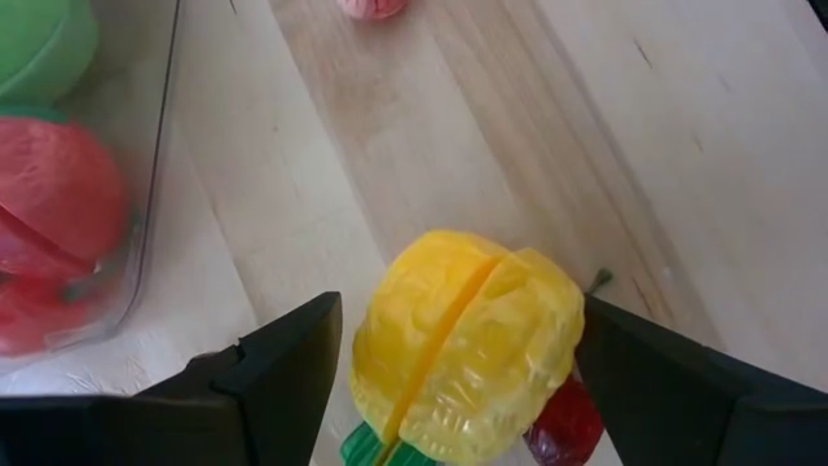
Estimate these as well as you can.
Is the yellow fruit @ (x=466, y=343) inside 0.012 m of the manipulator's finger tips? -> no
